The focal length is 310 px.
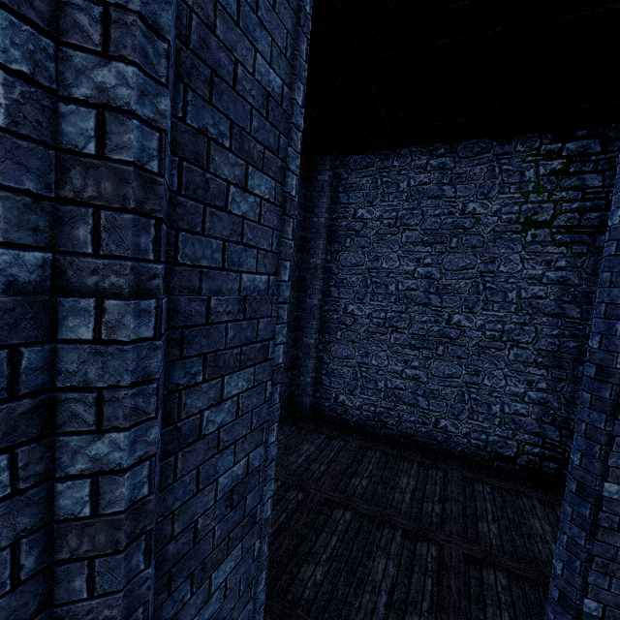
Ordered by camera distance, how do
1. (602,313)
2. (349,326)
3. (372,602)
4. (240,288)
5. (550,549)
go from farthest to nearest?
(349,326) → (550,549) → (372,602) → (602,313) → (240,288)

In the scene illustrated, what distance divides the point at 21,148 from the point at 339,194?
11120 millimetres

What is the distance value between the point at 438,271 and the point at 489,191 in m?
2.75

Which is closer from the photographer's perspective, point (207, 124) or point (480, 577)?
point (207, 124)

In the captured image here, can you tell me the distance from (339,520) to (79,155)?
7889 mm

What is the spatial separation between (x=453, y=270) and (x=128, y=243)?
10.1 meters

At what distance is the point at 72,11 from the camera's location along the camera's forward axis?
44.4 inches

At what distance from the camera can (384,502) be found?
757 centimetres

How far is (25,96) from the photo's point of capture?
1061 mm

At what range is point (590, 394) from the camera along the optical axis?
3.83 m

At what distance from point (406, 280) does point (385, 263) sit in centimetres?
95

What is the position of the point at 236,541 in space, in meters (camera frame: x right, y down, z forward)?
(-0.60, 1.89, 2.54)

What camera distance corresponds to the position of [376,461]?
30.6 feet

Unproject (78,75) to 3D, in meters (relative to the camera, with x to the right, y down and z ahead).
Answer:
(-0.86, -0.87, 1.15)

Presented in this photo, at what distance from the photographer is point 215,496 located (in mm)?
2221

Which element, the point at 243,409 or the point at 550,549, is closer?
the point at 243,409

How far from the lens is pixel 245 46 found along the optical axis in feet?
6.56

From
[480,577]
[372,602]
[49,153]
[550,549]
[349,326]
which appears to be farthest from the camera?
[349,326]

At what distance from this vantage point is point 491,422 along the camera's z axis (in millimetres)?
9570

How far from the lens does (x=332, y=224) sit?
11516 millimetres

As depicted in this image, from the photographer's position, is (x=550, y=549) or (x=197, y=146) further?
(x=550, y=549)

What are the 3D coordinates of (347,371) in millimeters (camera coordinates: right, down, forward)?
(1385, 2284, 11508)

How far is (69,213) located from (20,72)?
0.46 m
